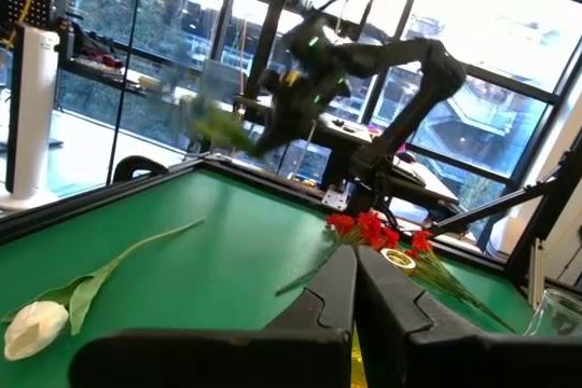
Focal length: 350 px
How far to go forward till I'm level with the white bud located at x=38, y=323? 10.1 centimeters
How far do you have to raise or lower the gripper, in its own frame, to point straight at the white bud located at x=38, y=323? down: 11.1 centimeters
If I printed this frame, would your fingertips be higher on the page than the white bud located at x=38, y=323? yes
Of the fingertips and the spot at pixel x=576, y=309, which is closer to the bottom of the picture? the spot at pixel x=576, y=309
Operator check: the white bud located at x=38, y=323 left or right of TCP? left
